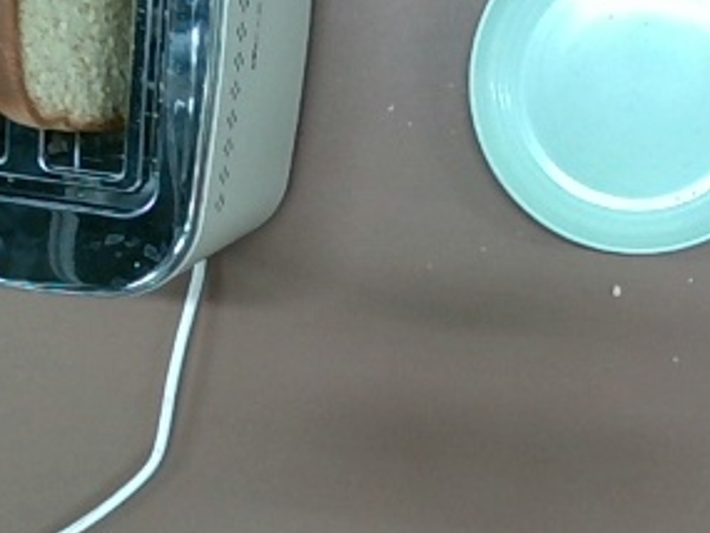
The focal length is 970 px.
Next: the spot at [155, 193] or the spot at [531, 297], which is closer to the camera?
the spot at [155, 193]
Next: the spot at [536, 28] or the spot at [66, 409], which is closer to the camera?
the spot at [536, 28]
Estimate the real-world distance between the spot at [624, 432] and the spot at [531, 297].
roughly 10.7 cm
